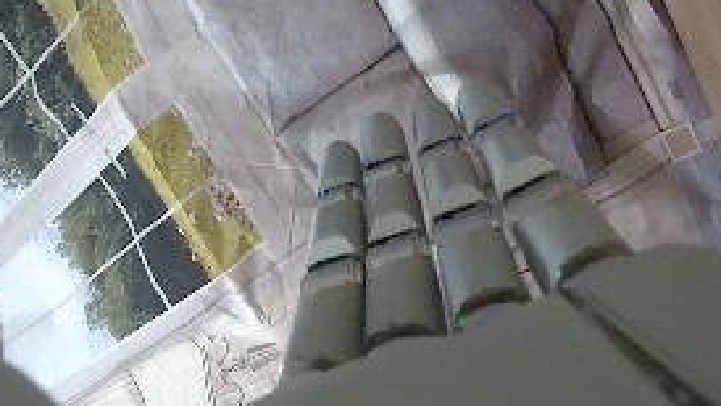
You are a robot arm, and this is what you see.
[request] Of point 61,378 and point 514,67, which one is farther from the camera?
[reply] point 61,378
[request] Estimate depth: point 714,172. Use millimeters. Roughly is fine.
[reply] about 518 mm
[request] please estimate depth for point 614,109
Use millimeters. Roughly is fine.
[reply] about 524 mm
